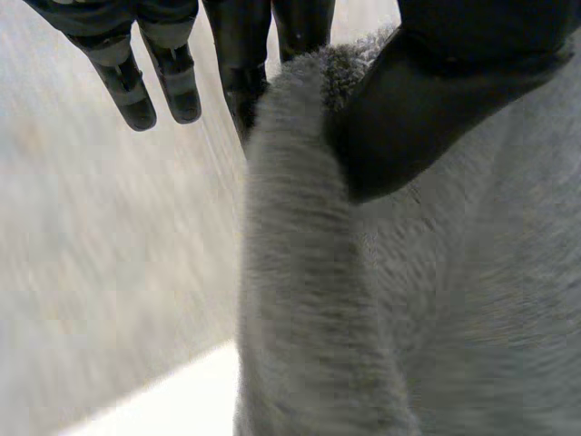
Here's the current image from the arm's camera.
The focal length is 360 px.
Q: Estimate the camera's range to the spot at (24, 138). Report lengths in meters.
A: 0.482
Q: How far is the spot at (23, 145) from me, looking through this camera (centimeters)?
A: 48.2
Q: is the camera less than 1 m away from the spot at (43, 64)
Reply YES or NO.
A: YES.
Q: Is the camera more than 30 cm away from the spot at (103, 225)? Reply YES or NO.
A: YES.
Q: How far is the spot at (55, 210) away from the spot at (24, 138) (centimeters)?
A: 10.4
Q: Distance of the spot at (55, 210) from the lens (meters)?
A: 0.497
